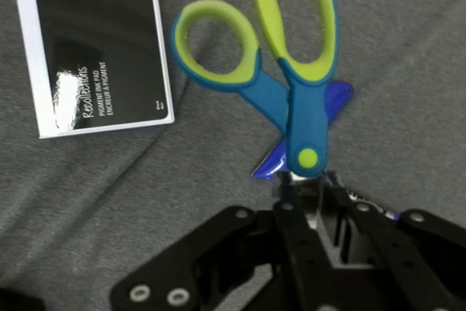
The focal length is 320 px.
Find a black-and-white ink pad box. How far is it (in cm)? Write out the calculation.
Position in the image: (94, 38)
Opposite edges: (28, 69), (165, 52)
Size in the image = √((165 − 28)² + (69 − 52)²) = 138 px
Physical size ≈ 12.4 cm
Depth = focal length × physical size / size in the image = 320 × 12.4 / 138 = 28.8 cm
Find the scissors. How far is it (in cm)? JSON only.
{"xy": [293, 106], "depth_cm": 15.4}
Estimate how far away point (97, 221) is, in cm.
31.6
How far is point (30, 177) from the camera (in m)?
0.30
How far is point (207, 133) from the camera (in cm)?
33.0
